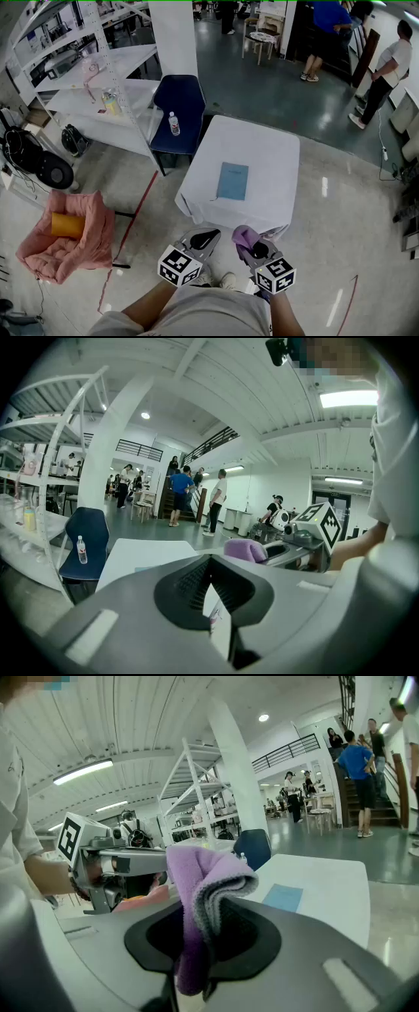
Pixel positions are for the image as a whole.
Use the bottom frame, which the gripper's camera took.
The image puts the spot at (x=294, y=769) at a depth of 4.21 m.
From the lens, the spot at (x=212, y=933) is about 0.09 m away.
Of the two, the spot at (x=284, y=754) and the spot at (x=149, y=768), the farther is the spot at (x=284, y=754).
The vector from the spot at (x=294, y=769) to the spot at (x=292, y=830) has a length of 4.24 m.
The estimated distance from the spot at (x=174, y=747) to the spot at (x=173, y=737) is 0.36 m.
